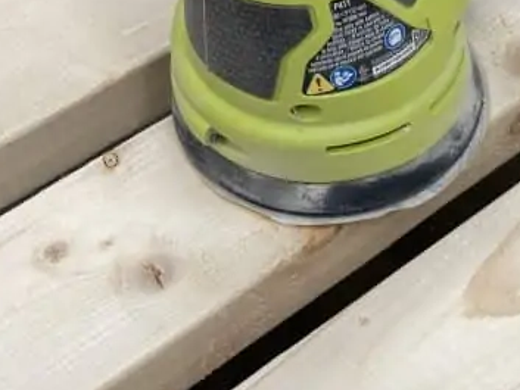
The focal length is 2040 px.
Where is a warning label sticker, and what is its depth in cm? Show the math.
Pixel: (361, 47)
Opposite edges: (301, 87), (402, 22)
Apparent size = sqrt((402 - 301)^2 + (87 - 22)^2) = 120 px
True size: about 4.6 cm
Distance = focal length * true size / apparent size = 2040 * 4.6 / 120 = 78.2 cm
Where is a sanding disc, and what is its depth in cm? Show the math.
Pixel: (351, 190)
Opposite edges: (221, 193), (475, 149)
Apparent size = sqrt((475 - 221)^2 + (193 - 149)^2) = 258 px
True size: about 10.3 cm
Distance = focal length * true size / apparent size = 2040 * 10.3 / 258 = 81.4 cm
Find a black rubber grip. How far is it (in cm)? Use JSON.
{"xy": [240, 34], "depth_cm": 75.9}
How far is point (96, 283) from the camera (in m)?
0.80
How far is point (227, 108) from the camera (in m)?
0.79
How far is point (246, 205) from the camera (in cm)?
82.2
